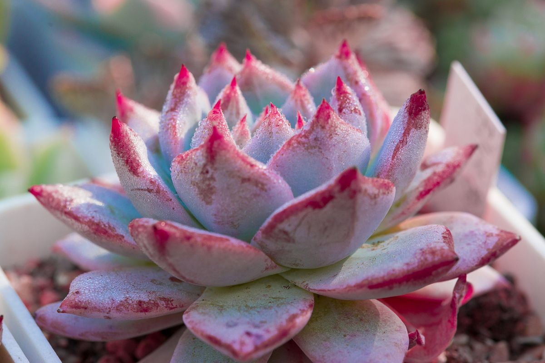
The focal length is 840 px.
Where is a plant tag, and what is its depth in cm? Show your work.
Position in the image: (466, 131)
Edges: (458, 62), (471, 213)
Span in the image = √((471 - 458)² + (213 - 62)²) = 152 px
Physical span ≈ 3.4 cm
Depth = focal length × physical span / span in the image = 840 × 3.4 / 152 = 18.8 cm
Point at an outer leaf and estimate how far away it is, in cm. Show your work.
Position in the image: (384, 266)
Edges: (289, 281), (452, 248)
Span in the image = √((452 - 289)² + (281 - 248)²) = 166 px
Physical span ≈ 2.6 cm
Depth = focal length × physical span / span in the image = 840 × 2.6 / 166 = 13.2 cm
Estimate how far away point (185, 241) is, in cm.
12.6
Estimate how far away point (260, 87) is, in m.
0.16
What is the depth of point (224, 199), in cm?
13.2
